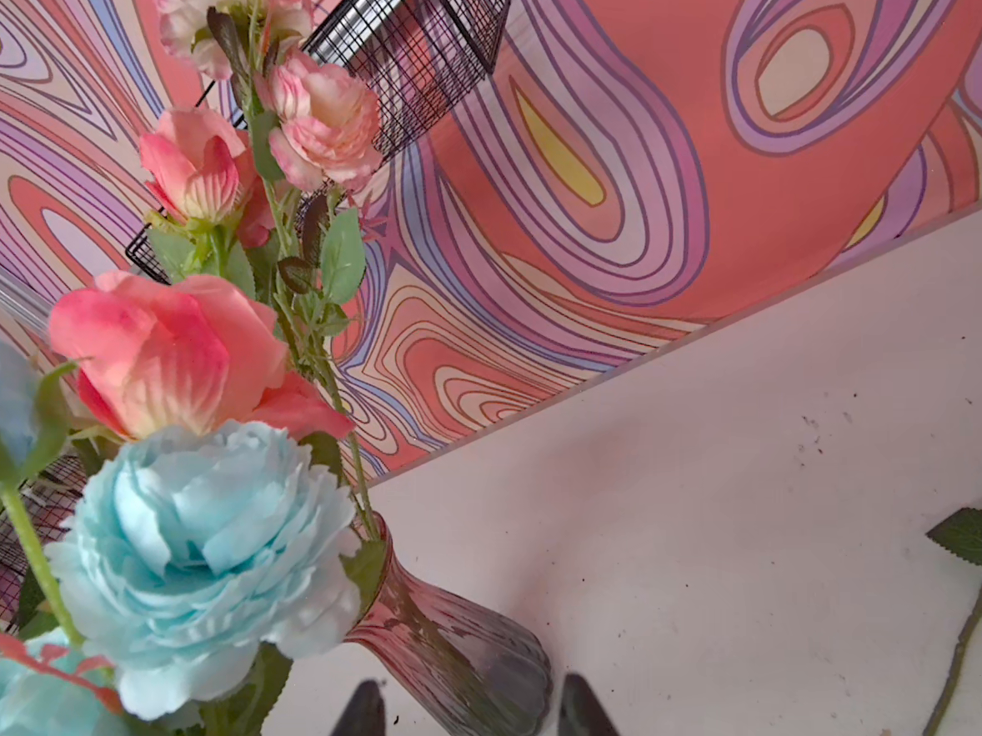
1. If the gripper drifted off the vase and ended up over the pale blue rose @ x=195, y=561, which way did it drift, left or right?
left
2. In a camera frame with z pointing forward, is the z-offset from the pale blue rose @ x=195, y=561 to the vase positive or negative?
positive
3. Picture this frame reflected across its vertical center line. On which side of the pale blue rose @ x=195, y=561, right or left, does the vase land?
left
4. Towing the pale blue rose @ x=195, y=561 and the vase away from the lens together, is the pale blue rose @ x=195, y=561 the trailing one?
yes
